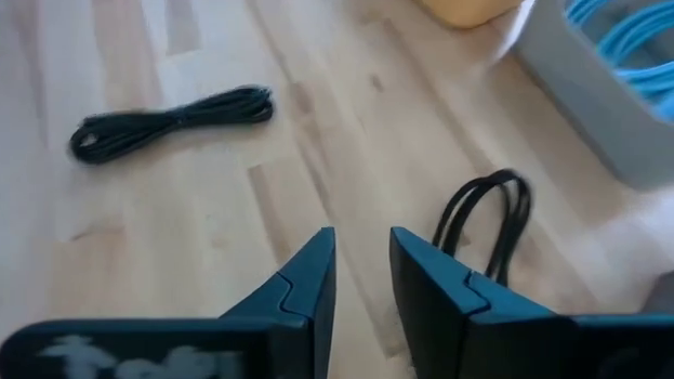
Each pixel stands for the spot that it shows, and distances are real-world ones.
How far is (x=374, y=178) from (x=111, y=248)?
7.35 inches

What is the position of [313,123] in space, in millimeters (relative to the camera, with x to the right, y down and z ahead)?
(-19, -53, 283)

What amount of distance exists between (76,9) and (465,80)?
0.361 meters

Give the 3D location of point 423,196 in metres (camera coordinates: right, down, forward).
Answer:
(0.065, 0.005, 0.262)

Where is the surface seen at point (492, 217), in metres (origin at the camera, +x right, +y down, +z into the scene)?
(0.115, 0.020, 0.258)

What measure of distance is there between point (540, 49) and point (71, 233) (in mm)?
391

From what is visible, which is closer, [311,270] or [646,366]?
[646,366]

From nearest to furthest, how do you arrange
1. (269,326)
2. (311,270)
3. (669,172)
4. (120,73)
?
(269,326), (311,270), (669,172), (120,73)

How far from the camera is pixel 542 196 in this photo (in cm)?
26.9

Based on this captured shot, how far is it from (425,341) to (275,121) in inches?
9.00

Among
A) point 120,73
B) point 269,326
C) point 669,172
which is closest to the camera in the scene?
point 269,326

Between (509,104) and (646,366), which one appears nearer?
(646,366)

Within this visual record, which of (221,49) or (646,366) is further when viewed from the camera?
(221,49)

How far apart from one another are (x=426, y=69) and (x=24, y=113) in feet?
1.080

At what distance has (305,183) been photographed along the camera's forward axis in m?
0.260

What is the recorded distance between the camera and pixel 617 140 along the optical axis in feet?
0.883

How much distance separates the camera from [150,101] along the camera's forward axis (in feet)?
0.923

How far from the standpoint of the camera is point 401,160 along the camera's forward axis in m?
0.273

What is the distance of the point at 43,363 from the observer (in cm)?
3.5

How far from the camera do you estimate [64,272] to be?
22.2 centimetres

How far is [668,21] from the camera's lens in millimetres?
297

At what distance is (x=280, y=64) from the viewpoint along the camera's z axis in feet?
1.007

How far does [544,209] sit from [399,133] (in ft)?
0.406
